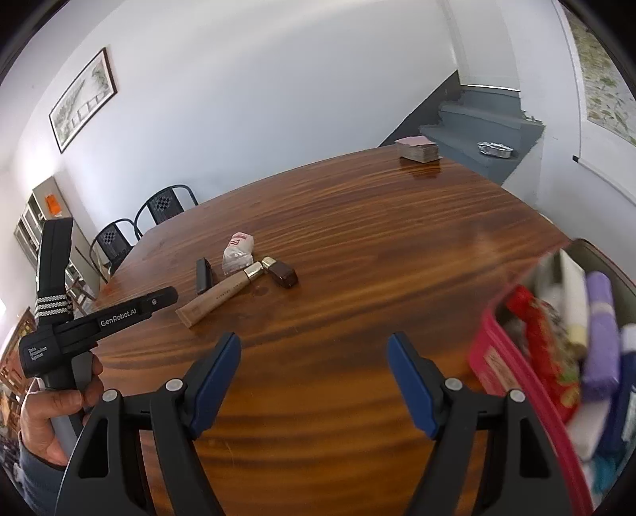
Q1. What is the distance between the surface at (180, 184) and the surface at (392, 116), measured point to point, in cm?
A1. 181.0

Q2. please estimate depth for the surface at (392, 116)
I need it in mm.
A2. 1515

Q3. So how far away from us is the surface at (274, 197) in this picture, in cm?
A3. 54.8

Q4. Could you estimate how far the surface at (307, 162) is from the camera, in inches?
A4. 69.2

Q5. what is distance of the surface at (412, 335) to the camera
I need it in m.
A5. 0.197

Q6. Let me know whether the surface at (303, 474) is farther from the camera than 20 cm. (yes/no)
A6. no

